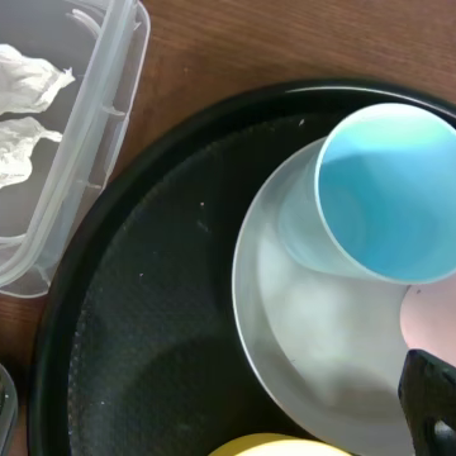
fingertips to the plate seen at (314, 317) = 16.6 cm
